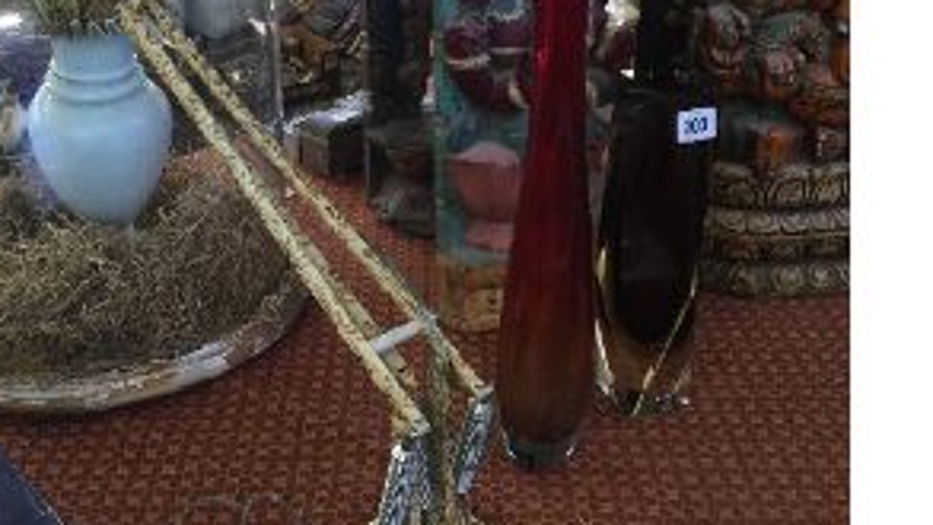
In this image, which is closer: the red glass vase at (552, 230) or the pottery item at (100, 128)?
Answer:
The red glass vase.
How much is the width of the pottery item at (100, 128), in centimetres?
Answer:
12.9 centimetres.
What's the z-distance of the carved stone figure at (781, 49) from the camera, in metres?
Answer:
1.317 metres.
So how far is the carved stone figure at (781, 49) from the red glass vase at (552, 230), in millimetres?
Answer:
390 millimetres.
